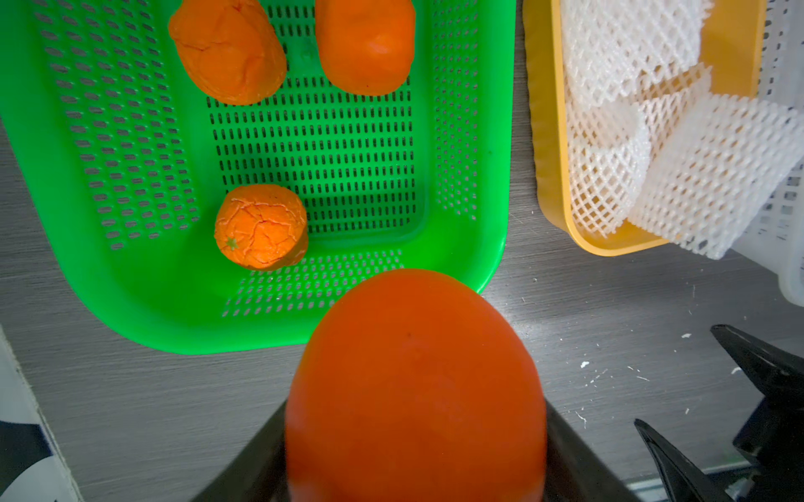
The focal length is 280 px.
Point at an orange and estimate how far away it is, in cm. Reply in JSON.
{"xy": [369, 403], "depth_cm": 5.6}
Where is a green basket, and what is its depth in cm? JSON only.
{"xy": [135, 152], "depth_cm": 19.2}
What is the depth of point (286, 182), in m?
0.251
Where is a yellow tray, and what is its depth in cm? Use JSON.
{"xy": [733, 32], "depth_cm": 21.0}
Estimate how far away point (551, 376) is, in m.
0.338
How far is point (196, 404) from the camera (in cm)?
29.3
